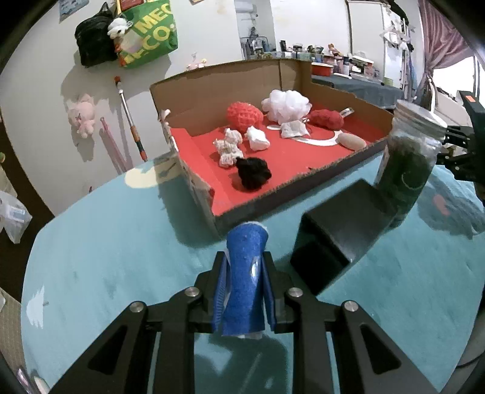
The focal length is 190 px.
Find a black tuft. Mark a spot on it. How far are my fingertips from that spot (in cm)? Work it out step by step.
Where the fingertips would meet: pixel (242, 258), depth ≈ 13.1 cm
Black tuft: pixel (253, 172), depth ≈ 19.9 cm
Ahead = object depth - fingertip depth = 19.9 - 13.1 = 6.8 cm
Right of the fingertips ≈ 1.1 cm
Down from the fingertips ≈ -7.6 cm
Straight-line distance = sqrt(ahead^2 + right^2 + down^2) = sqrt(6.8^2 + 1.1^2 + (-7.6)^2) = 10.3 cm
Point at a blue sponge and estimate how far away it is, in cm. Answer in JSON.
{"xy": [245, 272], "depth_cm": 10.4}
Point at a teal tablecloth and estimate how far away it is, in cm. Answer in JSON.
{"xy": [121, 257], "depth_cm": 17.3}
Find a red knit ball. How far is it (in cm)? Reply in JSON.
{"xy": [244, 116], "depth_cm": 28.6}
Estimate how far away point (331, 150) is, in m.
0.259
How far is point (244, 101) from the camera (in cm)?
34.6
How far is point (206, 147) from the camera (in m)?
0.307
